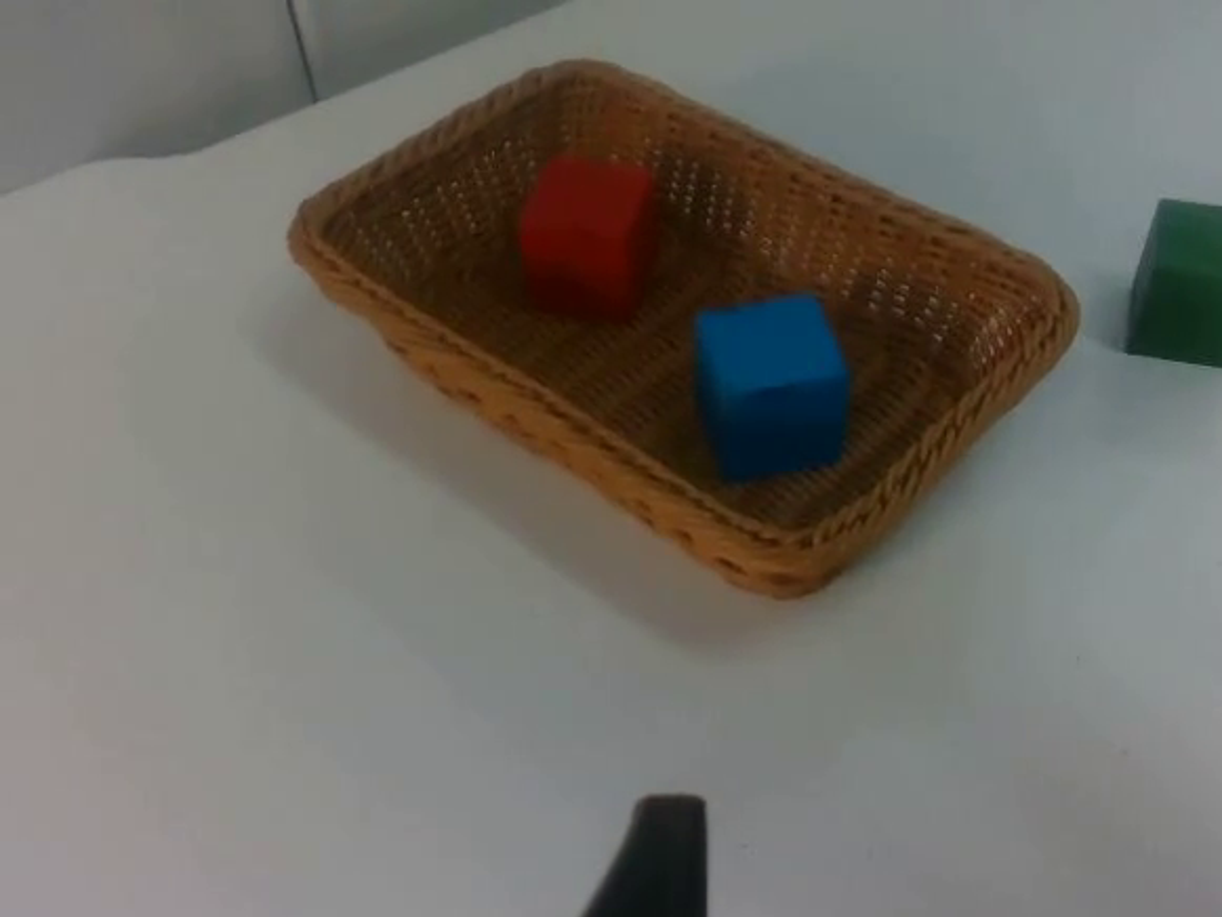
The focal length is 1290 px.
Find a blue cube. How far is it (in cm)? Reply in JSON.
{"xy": [772, 383], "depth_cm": 48.6}
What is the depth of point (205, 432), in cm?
56.1
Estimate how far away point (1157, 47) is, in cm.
75.3
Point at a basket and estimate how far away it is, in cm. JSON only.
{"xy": [737, 552], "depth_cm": 44.0}
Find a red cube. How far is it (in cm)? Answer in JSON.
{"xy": [585, 234], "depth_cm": 54.8}
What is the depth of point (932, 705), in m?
0.465
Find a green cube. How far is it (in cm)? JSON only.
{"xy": [1199, 280], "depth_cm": 54.4}
